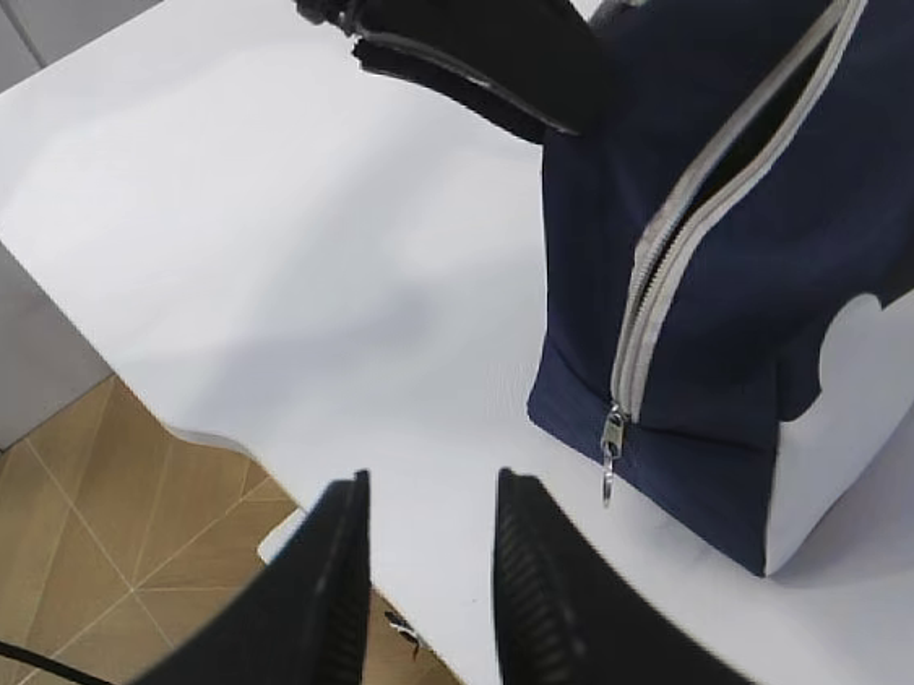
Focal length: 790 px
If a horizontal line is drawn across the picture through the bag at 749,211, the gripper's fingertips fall below it.
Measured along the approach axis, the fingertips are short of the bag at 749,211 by 13.4 cm.
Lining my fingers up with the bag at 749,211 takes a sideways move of 9.8 cm to the right.
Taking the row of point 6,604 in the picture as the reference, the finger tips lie above it.
